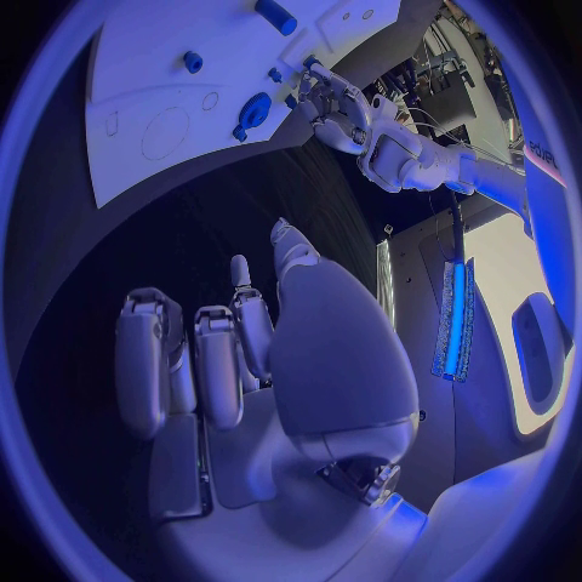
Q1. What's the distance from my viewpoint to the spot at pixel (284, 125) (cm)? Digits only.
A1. 36.6

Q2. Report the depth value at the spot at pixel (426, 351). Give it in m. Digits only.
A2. 1.110

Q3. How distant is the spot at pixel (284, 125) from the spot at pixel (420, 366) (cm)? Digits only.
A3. 163.7

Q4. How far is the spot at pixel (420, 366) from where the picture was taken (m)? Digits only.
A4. 1.081

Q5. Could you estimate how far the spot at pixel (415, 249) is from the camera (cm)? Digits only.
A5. 188.4

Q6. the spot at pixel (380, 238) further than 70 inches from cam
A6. yes

